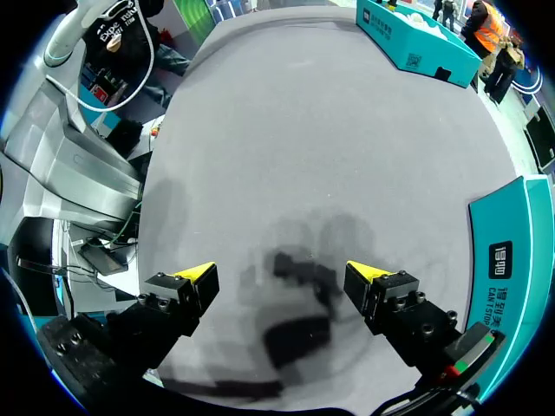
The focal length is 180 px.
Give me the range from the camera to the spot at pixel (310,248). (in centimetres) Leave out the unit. 23.2
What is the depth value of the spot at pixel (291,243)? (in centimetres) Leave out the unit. 23.8
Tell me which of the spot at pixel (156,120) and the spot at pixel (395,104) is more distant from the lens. spot at pixel (156,120)
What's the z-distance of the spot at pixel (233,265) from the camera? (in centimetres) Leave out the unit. 24.0
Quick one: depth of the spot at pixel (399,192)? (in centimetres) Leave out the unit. 23.2
